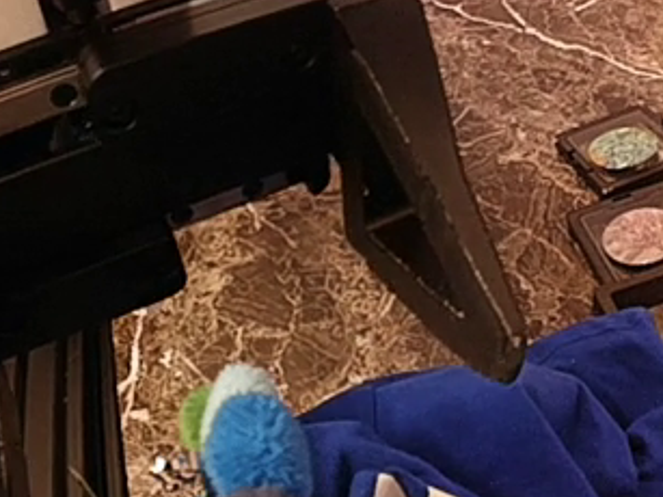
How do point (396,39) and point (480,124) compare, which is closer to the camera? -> point (396,39)
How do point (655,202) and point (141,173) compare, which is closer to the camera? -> point (141,173)
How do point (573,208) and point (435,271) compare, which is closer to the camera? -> point (435,271)
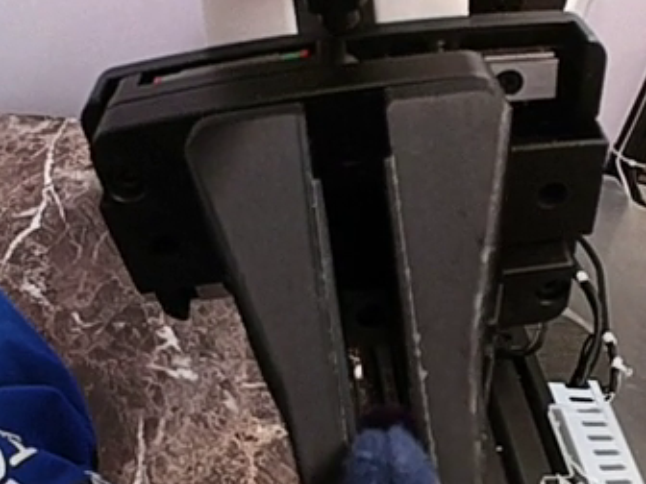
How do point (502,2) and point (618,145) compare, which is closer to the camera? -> point (502,2)
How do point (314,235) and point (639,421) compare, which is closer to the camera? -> point (314,235)
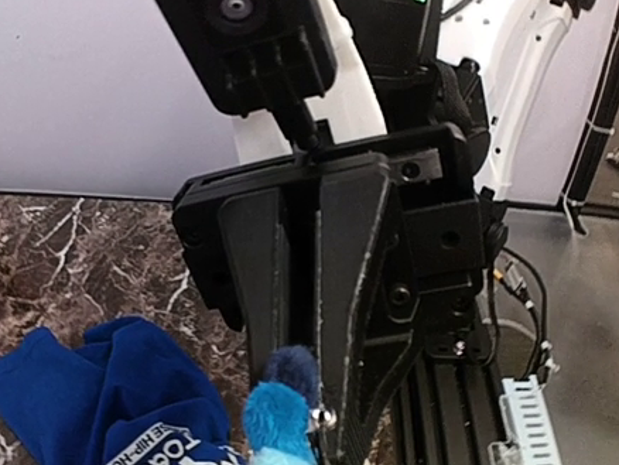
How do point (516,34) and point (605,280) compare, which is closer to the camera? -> point (516,34)
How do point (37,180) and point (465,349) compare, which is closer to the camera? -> point (465,349)
